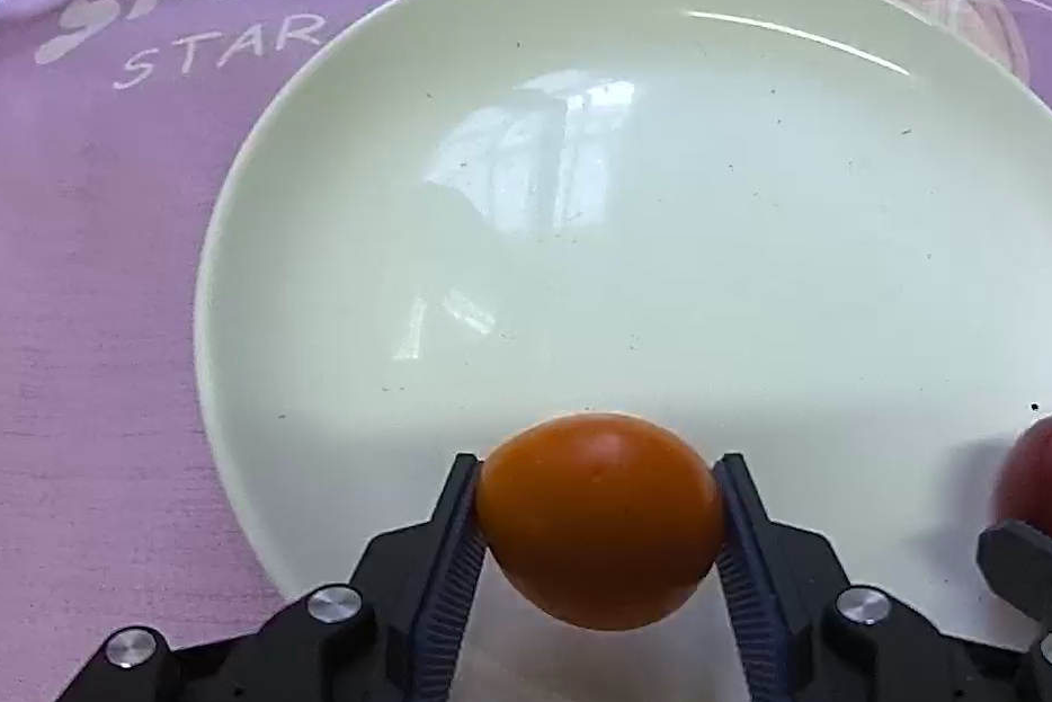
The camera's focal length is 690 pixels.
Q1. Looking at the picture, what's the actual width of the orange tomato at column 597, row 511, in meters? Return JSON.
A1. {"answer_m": 0.038}

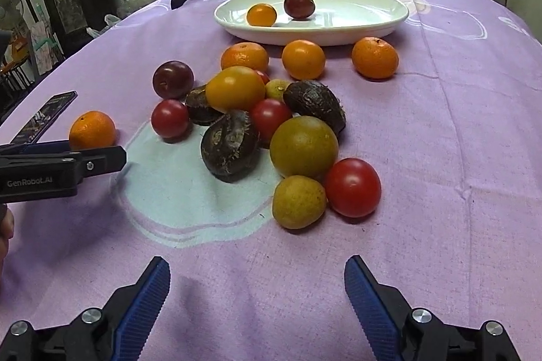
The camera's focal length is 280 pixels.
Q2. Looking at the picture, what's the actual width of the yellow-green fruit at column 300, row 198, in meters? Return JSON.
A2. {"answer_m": 0.027}

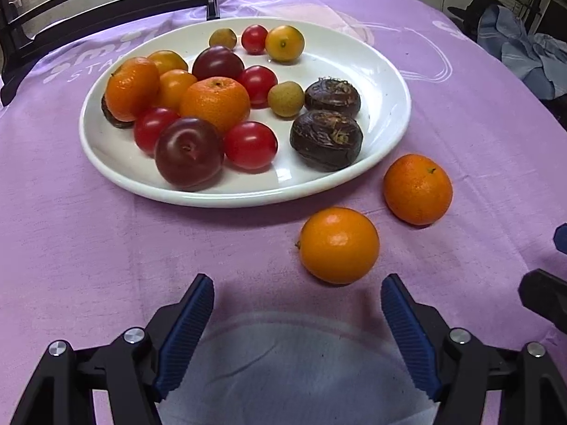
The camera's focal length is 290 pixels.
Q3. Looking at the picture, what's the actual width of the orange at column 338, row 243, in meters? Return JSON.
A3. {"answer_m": 0.038}

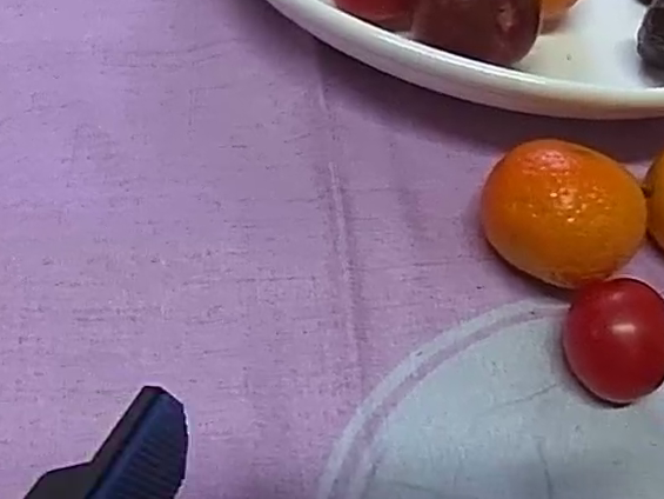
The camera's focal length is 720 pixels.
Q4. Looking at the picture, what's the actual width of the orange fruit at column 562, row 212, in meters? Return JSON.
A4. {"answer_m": 0.042}

